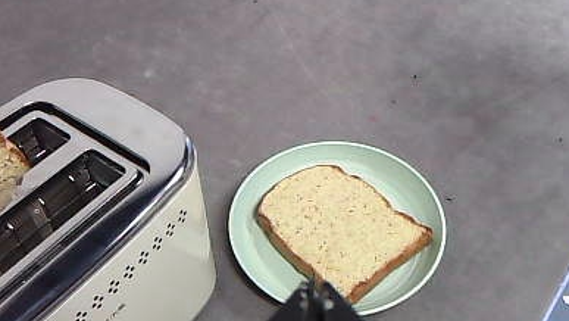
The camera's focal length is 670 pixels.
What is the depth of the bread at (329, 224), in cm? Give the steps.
Real span ≈ 14.5 cm
Edge pixels: (275, 185), (392, 270)
Apparent span = √((392 − 275)² + (270 − 185)²) = 145 px
Depth = focal length × real span ÷ apparent span = 670 × 14.5 ÷ 145 = 67.0 cm
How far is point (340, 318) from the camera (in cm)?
11.2
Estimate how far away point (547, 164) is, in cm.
70.2
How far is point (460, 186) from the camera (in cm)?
68.1
